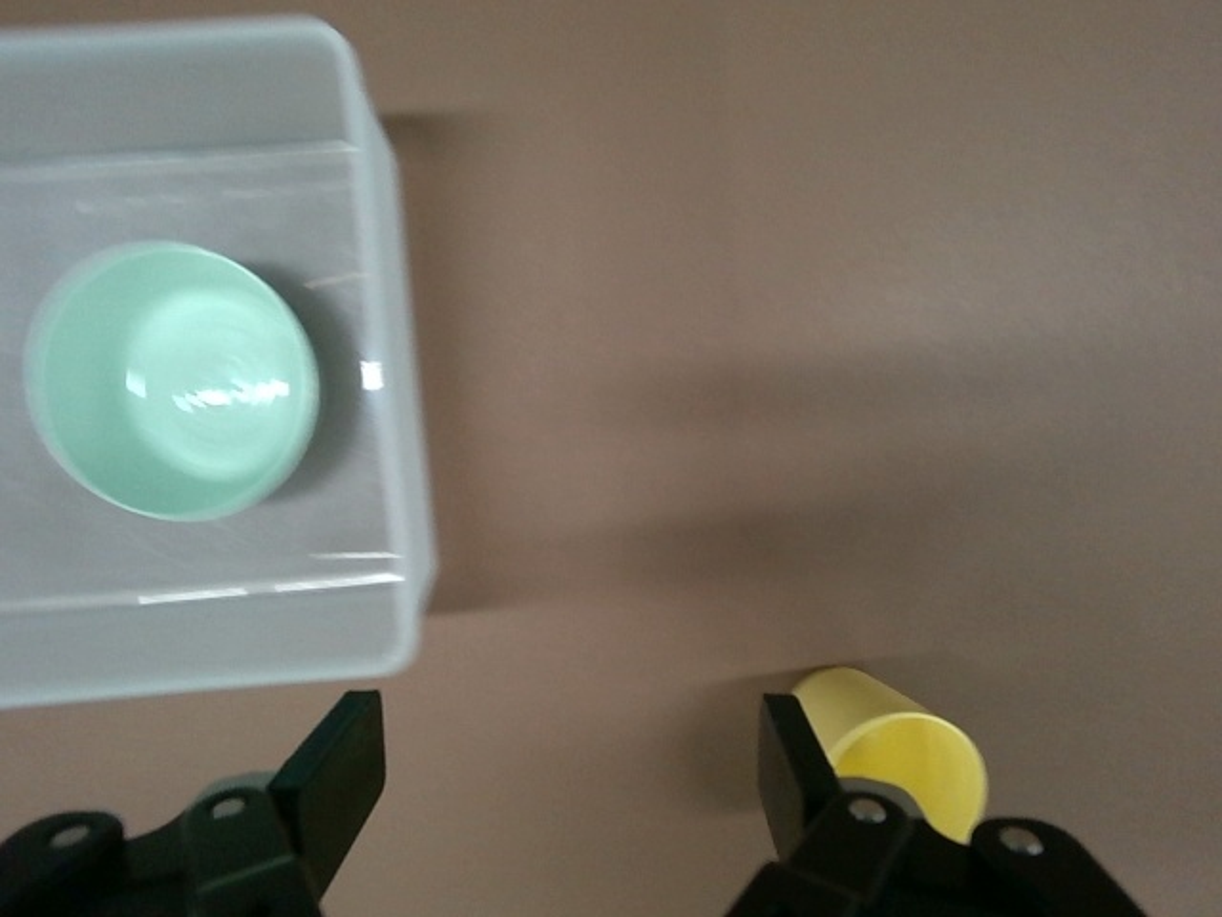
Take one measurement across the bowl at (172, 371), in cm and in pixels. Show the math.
Real size ≈ 12.3 cm
Edge pixels: (171, 243), (171, 518)
Size in pixels = 518 - 243 = 275 px
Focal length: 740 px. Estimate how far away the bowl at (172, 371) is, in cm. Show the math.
Distance = focal length × real size / size in pixels = 740 × 12.3 / 275 = 33.1 cm
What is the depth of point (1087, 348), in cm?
38.5
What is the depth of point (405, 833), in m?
0.394
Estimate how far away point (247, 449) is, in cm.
36.8
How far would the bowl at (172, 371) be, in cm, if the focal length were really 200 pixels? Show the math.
Distance = focal length × real size / size in pixels = 200 × 12.3 / 275 = 8.9 cm
